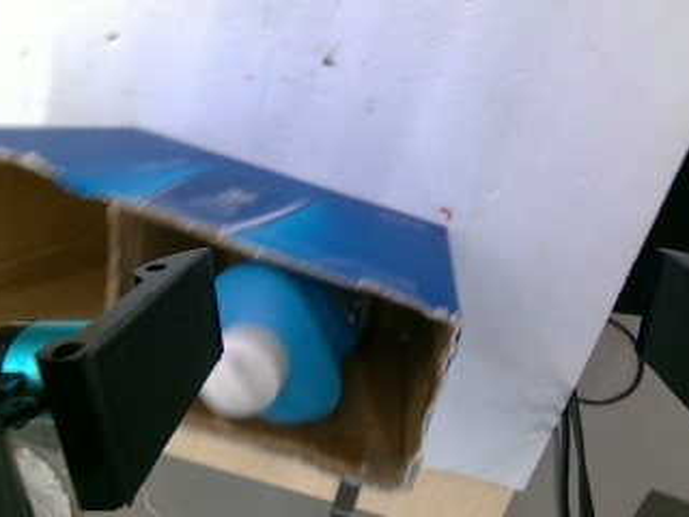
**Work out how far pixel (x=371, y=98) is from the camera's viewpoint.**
Approx. 327 millimeters

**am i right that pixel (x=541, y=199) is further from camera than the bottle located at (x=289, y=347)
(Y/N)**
Y

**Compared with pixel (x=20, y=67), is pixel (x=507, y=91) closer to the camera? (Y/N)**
Y

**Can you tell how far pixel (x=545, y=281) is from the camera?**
Approx. 344 millimeters

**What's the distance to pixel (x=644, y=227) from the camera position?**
Approx. 320 millimeters

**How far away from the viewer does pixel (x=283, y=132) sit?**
Approx. 344 millimeters

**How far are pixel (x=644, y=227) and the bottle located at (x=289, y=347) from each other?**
Approx. 278 millimeters

